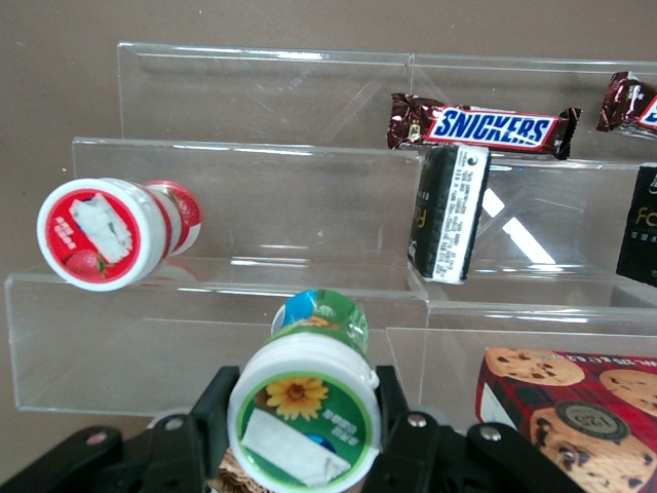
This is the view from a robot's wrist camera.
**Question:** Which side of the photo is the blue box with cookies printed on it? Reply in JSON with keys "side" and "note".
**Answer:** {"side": "right", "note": "the box with cookies on it is red, not blue"}

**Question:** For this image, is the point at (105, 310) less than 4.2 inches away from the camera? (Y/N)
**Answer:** N.

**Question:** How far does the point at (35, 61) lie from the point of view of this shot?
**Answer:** 13.2 inches.

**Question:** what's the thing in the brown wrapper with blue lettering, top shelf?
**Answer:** a Snickers bar

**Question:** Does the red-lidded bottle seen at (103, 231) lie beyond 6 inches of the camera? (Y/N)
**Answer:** Y.

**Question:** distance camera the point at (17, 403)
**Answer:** 8.6 inches.

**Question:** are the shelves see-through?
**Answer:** yes, clear plastic

